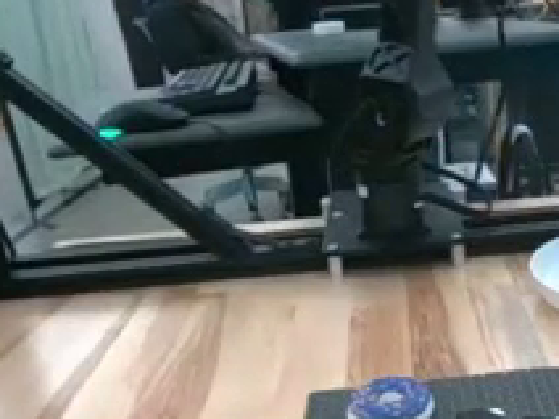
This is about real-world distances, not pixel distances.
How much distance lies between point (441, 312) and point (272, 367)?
5.37 inches

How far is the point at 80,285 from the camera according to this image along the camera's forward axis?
0.79m

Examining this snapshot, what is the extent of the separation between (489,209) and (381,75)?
0.565 feet

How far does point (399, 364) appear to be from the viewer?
1.807 feet

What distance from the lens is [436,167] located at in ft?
2.51

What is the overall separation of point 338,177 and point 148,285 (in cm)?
19.2

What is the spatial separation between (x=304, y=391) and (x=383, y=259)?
0.24 m

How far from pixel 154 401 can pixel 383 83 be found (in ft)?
1.03

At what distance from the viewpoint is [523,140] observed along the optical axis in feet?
5.35

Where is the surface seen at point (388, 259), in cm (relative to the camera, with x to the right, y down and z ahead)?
(9.7, 4.4, 74.8)

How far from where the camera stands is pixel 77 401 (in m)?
0.57

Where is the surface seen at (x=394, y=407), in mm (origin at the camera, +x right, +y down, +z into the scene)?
(64, 110, 469)

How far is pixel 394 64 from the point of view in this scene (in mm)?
706

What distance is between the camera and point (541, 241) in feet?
2.42

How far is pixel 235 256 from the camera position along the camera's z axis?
777 mm

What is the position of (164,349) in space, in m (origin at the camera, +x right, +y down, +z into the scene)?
(-0.079, 0.101, 0.636)

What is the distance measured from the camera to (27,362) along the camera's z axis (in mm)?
651
